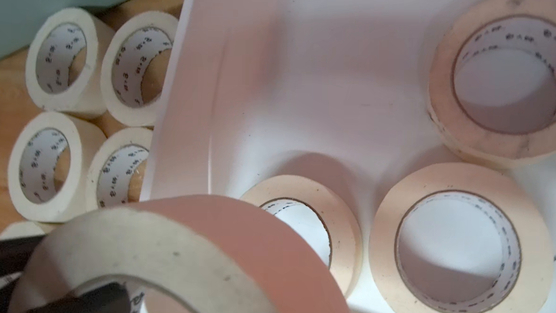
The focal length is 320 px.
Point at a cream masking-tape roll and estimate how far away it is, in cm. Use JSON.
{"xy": [71, 31], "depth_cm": 38.7}
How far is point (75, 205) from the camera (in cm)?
34.1
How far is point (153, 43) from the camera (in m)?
0.36
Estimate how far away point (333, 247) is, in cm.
24.2
